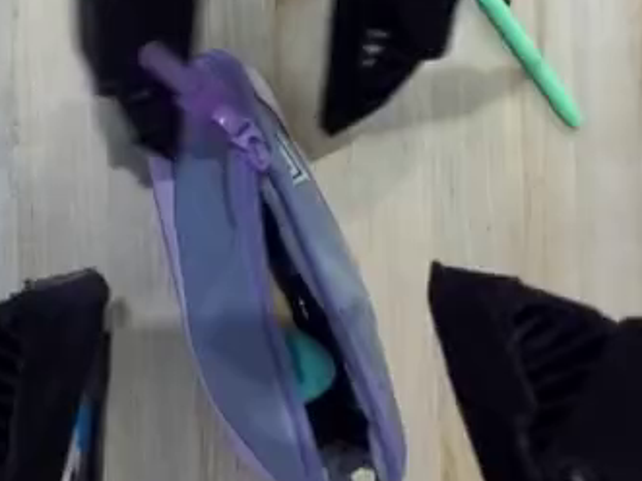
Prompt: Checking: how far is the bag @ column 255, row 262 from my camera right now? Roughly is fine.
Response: 11 inches

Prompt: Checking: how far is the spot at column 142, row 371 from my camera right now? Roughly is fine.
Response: 14 inches

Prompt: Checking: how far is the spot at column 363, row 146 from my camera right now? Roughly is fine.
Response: 16 inches

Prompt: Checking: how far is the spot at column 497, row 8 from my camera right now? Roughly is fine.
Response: 17 inches

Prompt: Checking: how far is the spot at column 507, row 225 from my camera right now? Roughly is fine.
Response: 17 inches

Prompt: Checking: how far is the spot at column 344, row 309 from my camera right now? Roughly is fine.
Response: 12 inches

